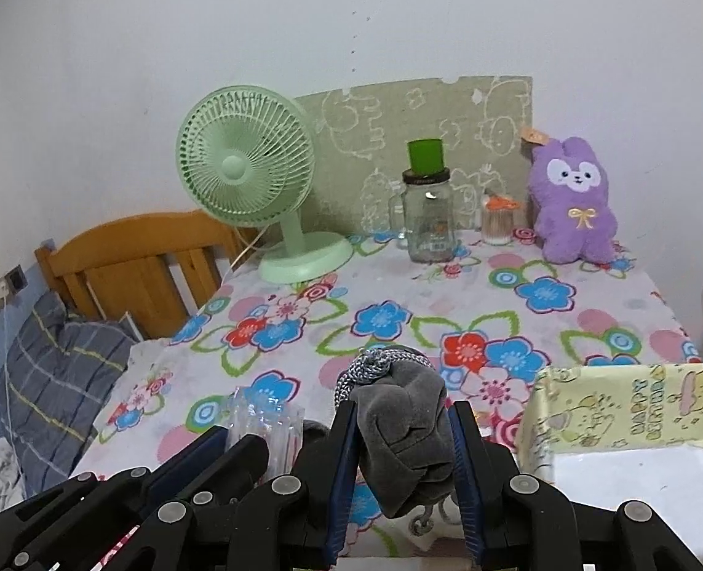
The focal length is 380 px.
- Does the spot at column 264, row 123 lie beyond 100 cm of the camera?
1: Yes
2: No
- 2
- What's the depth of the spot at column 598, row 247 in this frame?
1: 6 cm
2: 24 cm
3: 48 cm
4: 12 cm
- 3
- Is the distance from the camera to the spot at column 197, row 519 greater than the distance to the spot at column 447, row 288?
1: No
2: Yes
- 1
